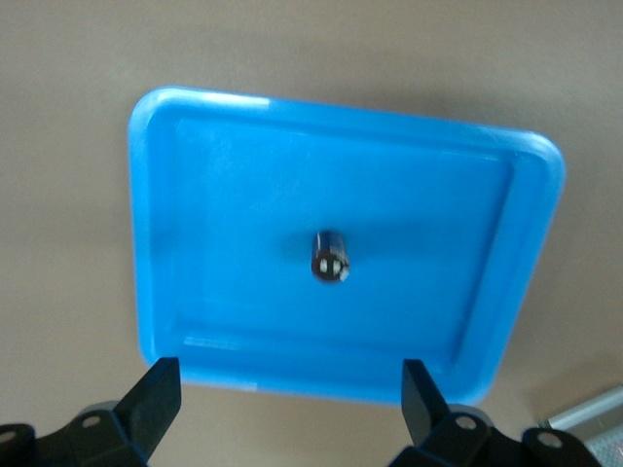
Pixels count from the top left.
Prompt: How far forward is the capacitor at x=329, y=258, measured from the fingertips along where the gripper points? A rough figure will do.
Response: 13 cm along the approach axis.

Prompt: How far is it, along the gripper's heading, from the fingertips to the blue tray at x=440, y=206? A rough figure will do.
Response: 17 cm forward.

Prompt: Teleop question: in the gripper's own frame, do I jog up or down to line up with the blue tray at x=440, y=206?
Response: It's up.

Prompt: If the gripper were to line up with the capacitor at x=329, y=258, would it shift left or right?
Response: Right, judging by the image.

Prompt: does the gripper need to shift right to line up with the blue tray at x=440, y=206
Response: Yes

